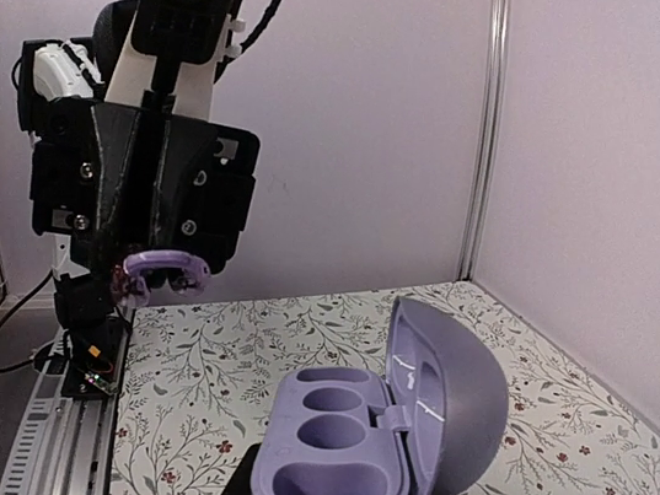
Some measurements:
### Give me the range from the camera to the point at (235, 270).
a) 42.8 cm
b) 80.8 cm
b) 80.8 cm

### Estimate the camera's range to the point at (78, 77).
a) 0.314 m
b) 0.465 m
a) 0.314 m

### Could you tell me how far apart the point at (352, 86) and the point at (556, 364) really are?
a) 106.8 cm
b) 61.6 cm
b) 61.6 cm

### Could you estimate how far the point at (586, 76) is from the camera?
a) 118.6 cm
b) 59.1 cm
b) 59.1 cm

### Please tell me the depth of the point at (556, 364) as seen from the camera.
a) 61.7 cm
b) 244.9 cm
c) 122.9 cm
a) 61.7 cm

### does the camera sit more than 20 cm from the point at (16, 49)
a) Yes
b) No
a) Yes

